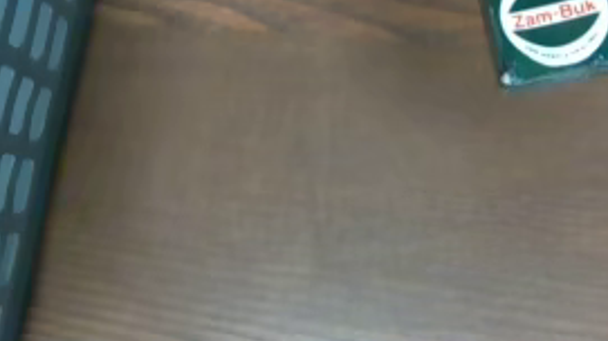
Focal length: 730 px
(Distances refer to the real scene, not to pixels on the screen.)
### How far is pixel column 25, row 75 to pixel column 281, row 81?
131 millimeters

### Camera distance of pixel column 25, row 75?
340 millimeters

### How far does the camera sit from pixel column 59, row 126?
395 millimeters

